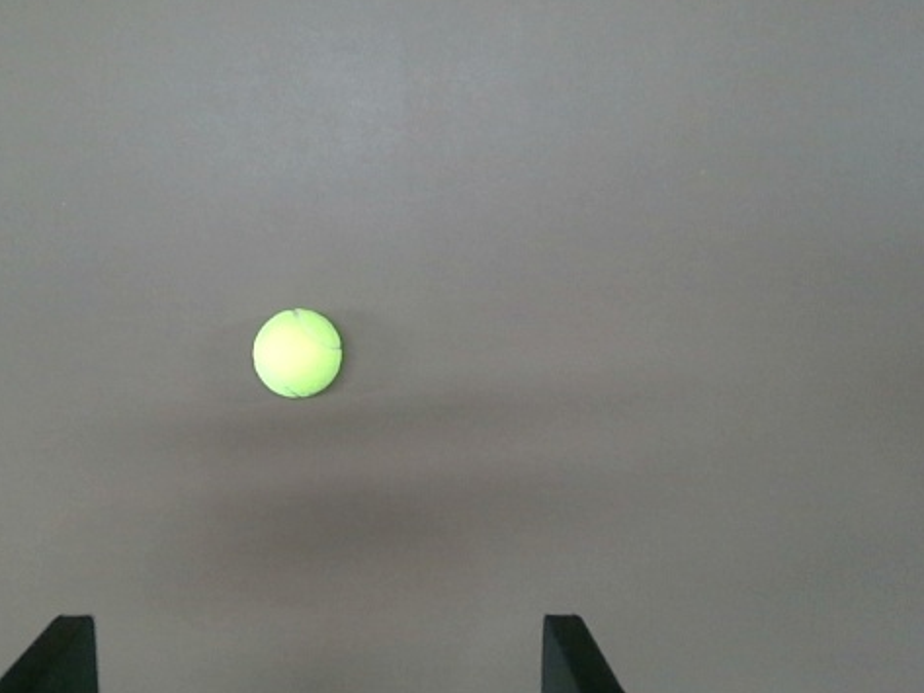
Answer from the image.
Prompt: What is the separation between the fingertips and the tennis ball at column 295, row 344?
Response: 39.4 cm

